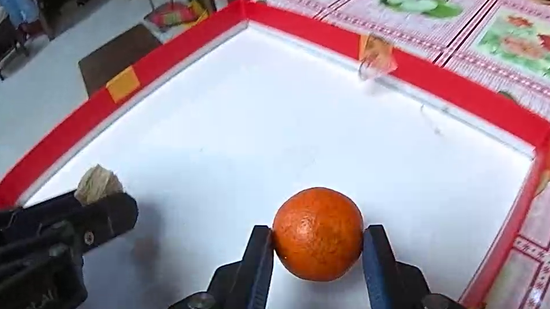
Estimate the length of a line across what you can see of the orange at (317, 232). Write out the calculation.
True size ≈ 3.1 cm
Edges: (317, 187), (317, 281)
Size in pixels = 281 - 187 = 94 px
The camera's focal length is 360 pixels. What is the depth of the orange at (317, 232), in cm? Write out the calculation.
Distance = focal length · true size / size in pixels = 360 · 3.1 / 94 = 11.9 cm
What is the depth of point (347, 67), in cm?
22.8
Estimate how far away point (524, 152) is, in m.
0.165
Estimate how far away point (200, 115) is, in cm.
21.7
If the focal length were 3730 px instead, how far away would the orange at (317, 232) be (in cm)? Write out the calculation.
Distance = focal length · true size / size in pixels = 3730 · 3.1 / 94 = 123.0 cm
